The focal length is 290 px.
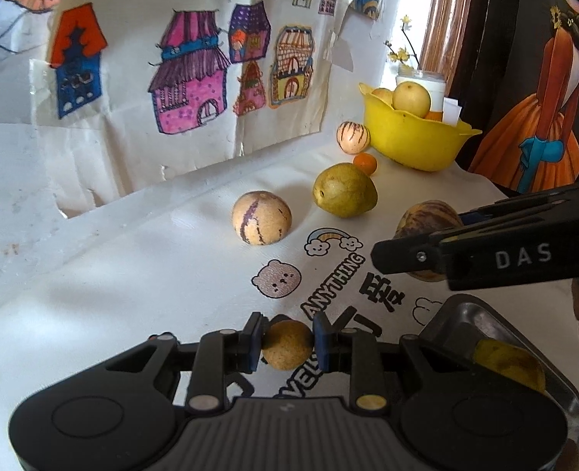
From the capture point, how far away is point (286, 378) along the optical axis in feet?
0.52

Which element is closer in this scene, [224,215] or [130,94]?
[130,94]

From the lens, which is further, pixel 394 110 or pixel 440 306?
pixel 394 110

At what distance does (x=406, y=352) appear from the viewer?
7.9 cm

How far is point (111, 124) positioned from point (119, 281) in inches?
4.74

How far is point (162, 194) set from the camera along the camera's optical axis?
0.816ft

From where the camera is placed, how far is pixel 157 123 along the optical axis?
20.7 centimetres

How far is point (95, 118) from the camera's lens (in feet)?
0.53

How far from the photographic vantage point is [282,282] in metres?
0.22

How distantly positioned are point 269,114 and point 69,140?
0.22m

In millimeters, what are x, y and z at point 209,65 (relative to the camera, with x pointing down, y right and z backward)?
(-152, -70, -215)

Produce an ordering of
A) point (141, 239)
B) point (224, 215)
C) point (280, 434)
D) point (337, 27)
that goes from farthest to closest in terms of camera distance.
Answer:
1. point (337, 27)
2. point (224, 215)
3. point (141, 239)
4. point (280, 434)

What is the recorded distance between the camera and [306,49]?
30.0 cm

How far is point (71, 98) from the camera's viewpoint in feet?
0.46

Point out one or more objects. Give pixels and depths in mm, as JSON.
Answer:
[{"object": "yellow fruit", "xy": [512, 363], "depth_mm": 124}, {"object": "pale melon", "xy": [261, 218], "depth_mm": 224}, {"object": "mango", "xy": [345, 191], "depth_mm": 263}, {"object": "yellow bowl", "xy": [412, 145], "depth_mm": 383}, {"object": "dark tray", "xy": [514, 333], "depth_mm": 182}, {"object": "small tan fruit", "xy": [287, 349], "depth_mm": 126}]

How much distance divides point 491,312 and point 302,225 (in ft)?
0.65

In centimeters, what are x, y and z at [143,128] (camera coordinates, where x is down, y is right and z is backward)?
(-8.8, -11.8, -19.8)

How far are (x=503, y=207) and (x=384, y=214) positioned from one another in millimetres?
173
